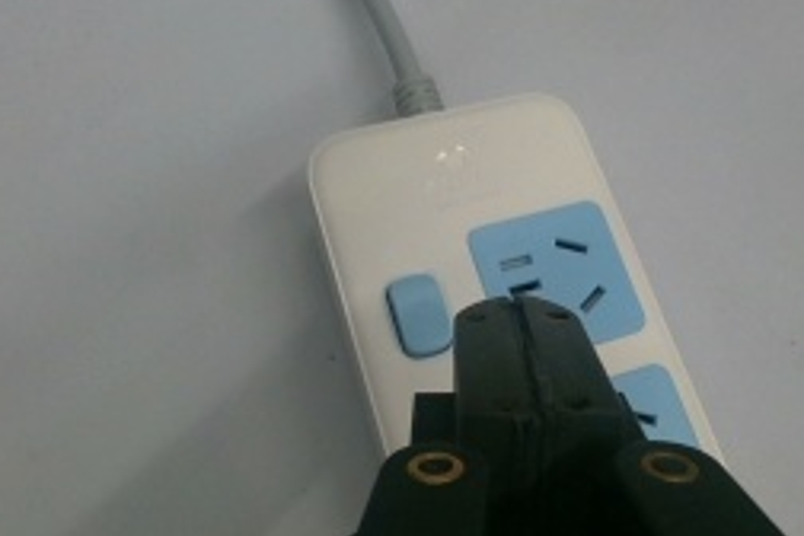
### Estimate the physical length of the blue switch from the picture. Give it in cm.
1.9

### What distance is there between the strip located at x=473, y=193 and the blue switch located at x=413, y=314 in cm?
3.4

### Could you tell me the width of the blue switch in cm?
1.2

